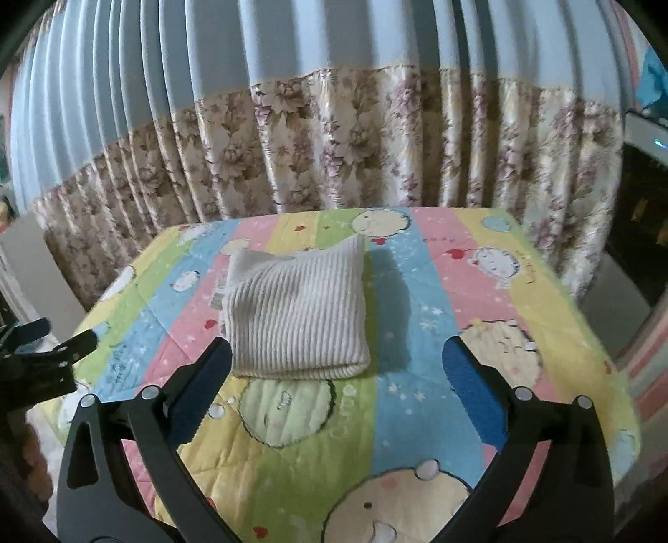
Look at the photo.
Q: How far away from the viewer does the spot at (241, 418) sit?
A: about 24 cm
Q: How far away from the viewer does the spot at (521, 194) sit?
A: about 68 cm
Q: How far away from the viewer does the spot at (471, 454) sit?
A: about 18 cm
